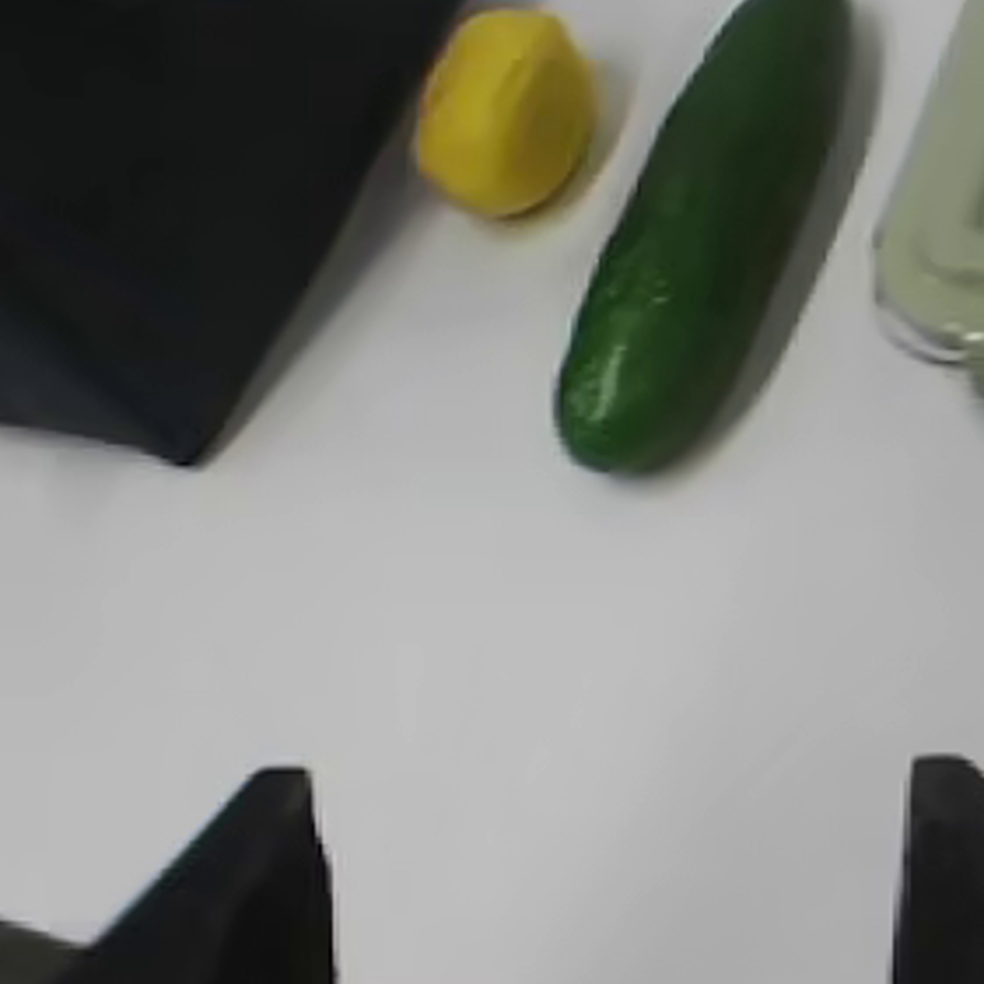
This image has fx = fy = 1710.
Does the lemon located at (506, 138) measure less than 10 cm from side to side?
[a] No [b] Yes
b

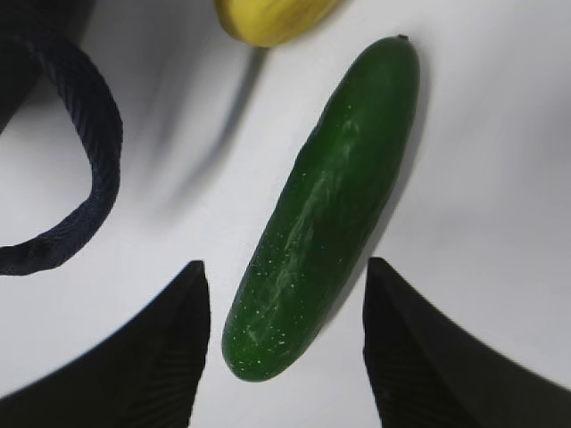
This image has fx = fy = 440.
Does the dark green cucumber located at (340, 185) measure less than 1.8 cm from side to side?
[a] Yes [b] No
b

